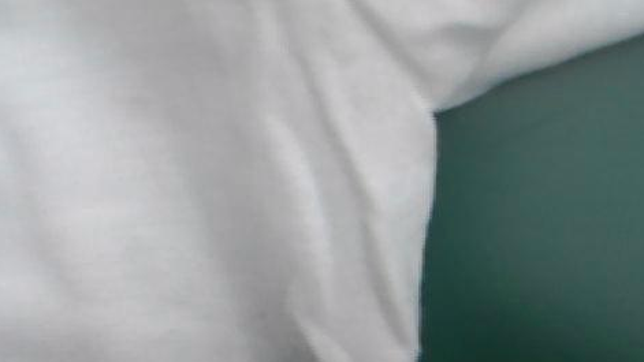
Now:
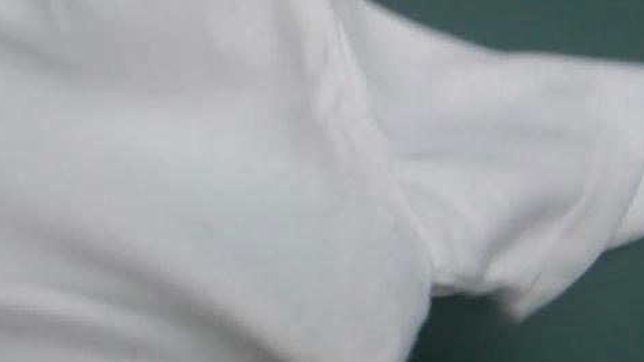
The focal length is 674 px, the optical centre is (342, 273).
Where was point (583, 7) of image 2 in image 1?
out of view
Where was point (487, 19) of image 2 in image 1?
out of view
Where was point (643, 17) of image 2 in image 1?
out of view
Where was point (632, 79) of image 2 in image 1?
out of view
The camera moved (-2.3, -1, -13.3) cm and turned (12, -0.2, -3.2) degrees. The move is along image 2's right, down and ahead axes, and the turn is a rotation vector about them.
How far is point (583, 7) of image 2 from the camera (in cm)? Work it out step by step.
In image 1: out of view, so can't triangulate
Estimated depth: about 23.9 cm
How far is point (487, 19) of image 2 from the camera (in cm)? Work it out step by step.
In image 1: out of view, so can't triangulate
Estimated depth: about 24.3 cm
